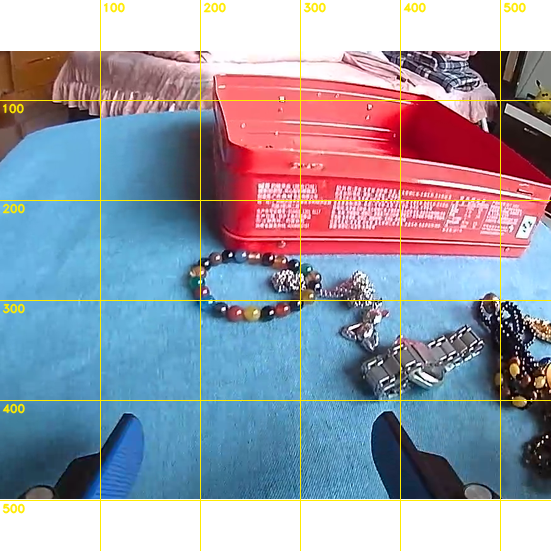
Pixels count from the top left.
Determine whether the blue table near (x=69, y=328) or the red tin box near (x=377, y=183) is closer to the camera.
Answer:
the blue table
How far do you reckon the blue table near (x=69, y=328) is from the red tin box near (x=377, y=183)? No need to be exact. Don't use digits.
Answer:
nineteen centimetres
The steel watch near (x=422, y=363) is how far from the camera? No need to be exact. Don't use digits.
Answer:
sixteen centimetres
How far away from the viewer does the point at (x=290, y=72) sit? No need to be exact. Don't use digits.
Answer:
one hundred eleven centimetres
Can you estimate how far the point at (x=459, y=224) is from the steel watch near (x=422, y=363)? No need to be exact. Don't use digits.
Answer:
thirteen centimetres
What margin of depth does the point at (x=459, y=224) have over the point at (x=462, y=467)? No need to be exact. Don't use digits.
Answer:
eleven centimetres
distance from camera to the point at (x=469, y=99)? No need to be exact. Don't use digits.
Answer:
one hundred seventy centimetres
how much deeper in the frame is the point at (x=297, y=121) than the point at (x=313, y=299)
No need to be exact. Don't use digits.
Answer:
twenty centimetres
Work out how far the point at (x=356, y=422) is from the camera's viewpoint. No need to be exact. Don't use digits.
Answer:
fifteen centimetres
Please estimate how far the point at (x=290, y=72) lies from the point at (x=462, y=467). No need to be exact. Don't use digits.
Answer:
one hundred twenty-one centimetres
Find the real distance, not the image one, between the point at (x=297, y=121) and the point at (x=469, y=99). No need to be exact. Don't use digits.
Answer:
one hundred eighty centimetres
